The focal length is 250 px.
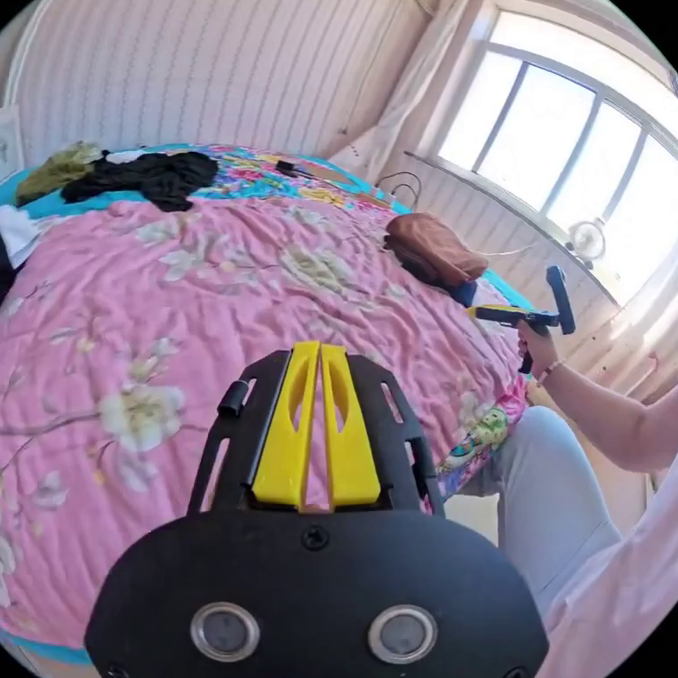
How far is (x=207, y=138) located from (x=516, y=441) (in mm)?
2230

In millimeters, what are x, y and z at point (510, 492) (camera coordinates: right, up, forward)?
(309, -268, 334)

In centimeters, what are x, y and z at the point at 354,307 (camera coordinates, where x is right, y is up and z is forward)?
(3.0, 6.2, 48.4)

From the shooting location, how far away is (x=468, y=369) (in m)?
0.473

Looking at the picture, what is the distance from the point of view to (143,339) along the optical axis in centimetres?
27.1

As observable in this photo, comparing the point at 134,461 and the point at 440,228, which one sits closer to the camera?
the point at 134,461

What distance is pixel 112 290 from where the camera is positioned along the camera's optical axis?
0.974ft

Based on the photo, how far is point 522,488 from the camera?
323 millimetres

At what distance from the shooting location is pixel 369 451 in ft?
0.235

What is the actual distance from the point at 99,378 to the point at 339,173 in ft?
5.909

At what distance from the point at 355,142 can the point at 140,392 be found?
2.302m

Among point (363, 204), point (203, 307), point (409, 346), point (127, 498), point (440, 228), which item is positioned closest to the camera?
point (127, 498)

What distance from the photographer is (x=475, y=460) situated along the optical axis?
1.370 ft

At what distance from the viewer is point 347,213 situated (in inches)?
35.81

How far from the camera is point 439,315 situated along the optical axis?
1.841 ft

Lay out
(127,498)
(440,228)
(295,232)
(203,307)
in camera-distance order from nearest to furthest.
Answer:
1. (127,498)
2. (203,307)
3. (295,232)
4. (440,228)

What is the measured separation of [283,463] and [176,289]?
406mm

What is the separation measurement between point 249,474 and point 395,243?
792mm

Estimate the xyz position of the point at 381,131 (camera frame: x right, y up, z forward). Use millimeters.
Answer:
(387, 1744, 1680)

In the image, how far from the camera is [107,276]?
307 millimetres

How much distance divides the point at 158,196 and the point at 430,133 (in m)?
2.165

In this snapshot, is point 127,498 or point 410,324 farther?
point 410,324

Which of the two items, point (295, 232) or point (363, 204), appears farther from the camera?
point (363, 204)
